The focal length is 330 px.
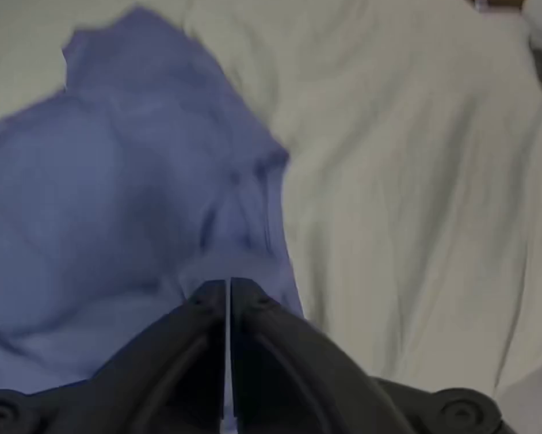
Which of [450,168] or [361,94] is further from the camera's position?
[361,94]

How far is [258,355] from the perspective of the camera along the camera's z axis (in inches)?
3.25

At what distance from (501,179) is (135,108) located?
15.64 inches

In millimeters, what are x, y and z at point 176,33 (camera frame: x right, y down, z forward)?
(-121, -240, 370)

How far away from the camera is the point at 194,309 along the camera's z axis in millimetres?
90

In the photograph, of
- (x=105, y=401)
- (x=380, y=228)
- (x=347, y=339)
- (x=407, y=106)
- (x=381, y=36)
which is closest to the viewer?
(x=105, y=401)

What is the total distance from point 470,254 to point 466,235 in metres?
0.02

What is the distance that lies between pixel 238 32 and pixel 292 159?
0.682 ft

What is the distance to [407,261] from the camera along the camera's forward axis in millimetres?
267

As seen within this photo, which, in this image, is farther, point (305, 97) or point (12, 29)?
point (12, 29)

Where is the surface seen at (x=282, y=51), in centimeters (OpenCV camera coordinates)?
(1.9, -19.8, 36.2)

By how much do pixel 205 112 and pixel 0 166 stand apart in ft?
0.85

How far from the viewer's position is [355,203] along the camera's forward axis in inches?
11.30

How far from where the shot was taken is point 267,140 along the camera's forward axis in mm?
305

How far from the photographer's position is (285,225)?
0.919 feet

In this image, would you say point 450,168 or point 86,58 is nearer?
point 450,168

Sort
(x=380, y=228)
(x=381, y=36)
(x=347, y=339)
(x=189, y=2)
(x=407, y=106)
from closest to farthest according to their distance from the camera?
(x=347, y=339) < (x=380, y=228) < (x=407, y=106) < (x=381, y=36) < (x=189, y=2)

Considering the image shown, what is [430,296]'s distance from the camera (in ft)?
0.83

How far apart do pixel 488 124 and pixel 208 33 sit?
0.37 meters

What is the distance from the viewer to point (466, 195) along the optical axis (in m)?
0.29

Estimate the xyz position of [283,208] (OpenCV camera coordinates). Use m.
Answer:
(0.011, -0.007, 0.286)

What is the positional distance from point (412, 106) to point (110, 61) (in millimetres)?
372

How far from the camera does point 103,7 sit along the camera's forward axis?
43.2cm
